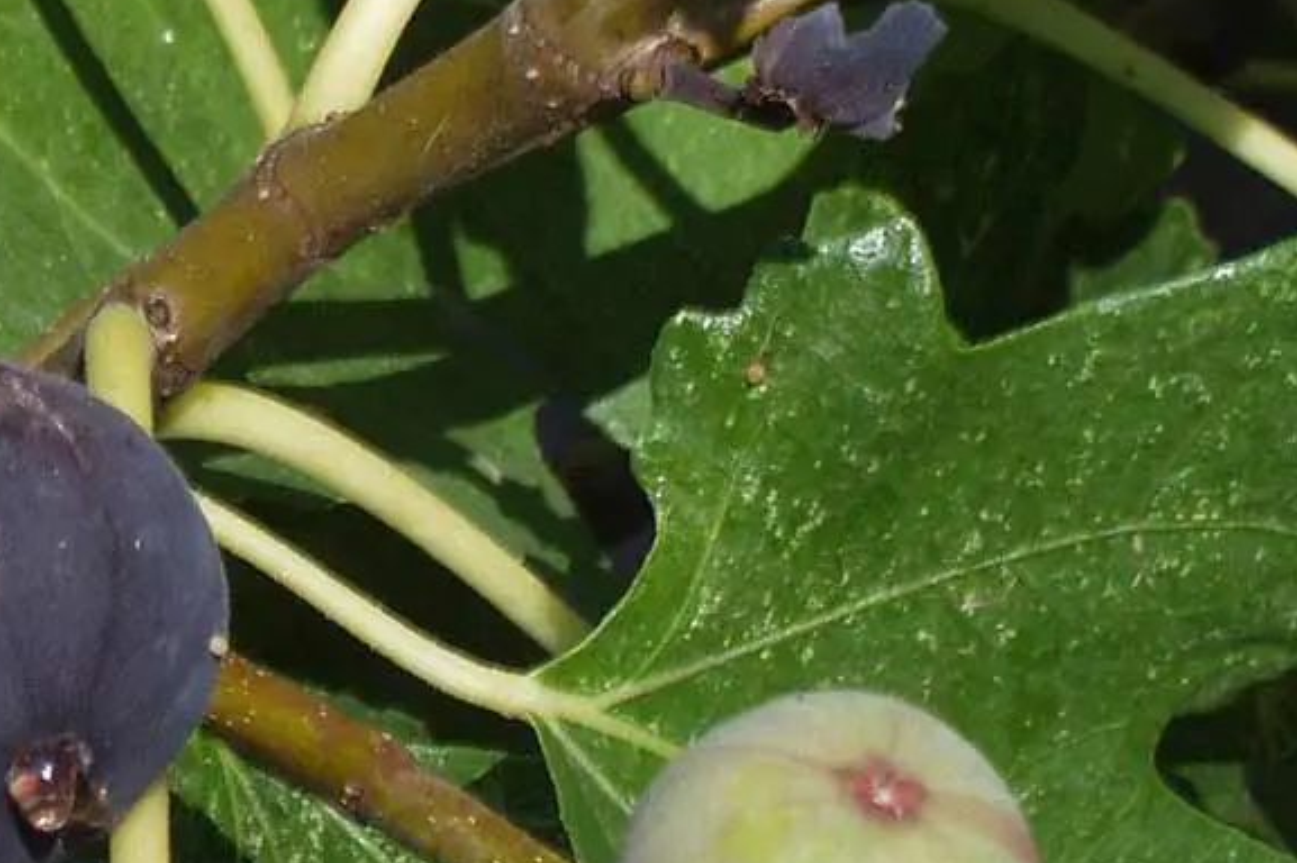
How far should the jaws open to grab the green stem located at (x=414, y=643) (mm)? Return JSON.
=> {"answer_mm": 4}
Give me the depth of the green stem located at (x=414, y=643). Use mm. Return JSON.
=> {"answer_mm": 389}
